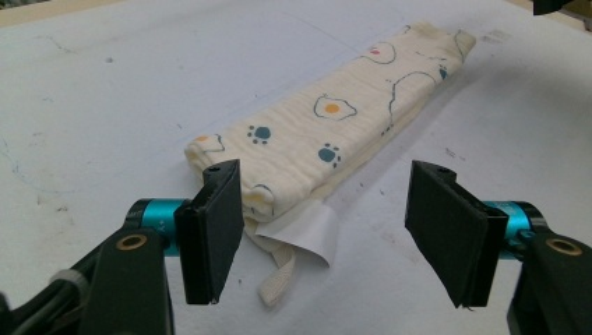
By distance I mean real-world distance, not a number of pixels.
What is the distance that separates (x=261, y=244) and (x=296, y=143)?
64 mm

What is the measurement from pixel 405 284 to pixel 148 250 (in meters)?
0.142

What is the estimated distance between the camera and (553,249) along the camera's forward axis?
2.53 inches

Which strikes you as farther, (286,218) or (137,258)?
(286,218)

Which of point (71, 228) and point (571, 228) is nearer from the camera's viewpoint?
point (71, 228)

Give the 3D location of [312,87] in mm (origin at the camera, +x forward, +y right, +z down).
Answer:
(228, 12, -60)

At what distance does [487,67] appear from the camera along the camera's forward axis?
0.324m

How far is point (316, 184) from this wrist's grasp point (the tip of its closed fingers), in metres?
0.055

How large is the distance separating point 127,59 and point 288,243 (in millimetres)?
214

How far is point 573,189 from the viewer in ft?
0.738

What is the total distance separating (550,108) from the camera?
0.290 metres

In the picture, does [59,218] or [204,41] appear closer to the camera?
[59,218]

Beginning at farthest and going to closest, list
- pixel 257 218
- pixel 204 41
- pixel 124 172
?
pixel 204 41, pixel 124 172, pixel 257 218

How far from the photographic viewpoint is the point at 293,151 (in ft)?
0.587

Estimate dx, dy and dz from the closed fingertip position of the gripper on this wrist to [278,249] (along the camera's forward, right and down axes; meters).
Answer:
(0.049, -0.019, 0.036)

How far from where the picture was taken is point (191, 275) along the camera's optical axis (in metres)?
0.073

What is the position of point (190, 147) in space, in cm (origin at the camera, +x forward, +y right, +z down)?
(17.4, -6.1, -1.2)

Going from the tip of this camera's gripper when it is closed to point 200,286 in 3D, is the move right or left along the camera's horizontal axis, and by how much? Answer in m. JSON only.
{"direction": "left", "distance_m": 0.033}

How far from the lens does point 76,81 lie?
23.1cm

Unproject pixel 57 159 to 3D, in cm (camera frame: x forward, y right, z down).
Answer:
(18.5, -14.7, -0.5)

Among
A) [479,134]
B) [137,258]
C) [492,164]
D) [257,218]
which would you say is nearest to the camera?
[137,258]

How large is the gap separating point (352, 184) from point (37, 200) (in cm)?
18.5

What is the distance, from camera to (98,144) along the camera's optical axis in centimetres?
19.6

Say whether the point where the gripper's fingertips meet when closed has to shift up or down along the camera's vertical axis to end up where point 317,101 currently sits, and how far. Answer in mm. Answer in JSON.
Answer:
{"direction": "up", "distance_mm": 55}

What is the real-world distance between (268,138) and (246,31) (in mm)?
174

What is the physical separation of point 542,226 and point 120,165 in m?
0.206

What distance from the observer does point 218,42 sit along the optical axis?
0.950 ft
